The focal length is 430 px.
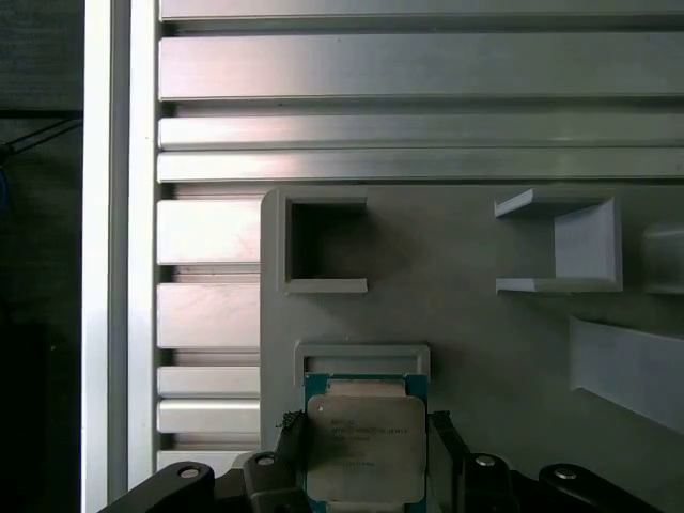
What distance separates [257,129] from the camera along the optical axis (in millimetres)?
205

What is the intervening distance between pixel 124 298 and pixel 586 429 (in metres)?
0.23

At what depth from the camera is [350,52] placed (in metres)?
0.20

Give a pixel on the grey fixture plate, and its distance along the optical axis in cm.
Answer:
(481, 342), 19.3 cm

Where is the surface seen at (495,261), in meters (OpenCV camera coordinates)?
(0.071, 0.000, 0.194)

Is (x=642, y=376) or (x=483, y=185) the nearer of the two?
(x=642, y=376)

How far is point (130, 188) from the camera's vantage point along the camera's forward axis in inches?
8.07

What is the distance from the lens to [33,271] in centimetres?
105.6

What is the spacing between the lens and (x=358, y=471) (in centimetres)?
14.8

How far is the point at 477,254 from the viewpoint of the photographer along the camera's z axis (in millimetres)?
194

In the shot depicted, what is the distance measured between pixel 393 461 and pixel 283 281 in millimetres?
74

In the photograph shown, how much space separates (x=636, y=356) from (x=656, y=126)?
11.8cm

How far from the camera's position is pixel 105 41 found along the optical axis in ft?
0.68

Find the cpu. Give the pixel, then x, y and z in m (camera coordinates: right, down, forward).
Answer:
[366,454], at (0.009, 0.068, 0.148)

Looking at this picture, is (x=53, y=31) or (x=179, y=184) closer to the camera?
(x=179, y=184)

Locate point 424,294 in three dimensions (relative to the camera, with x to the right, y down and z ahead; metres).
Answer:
(0.039, 0.015, 0.194)

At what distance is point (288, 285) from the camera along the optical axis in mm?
155

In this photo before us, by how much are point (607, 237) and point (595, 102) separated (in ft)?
0.28

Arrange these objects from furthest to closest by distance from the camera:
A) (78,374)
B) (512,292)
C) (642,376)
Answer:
(78,374) > (512,292) > (642,376)
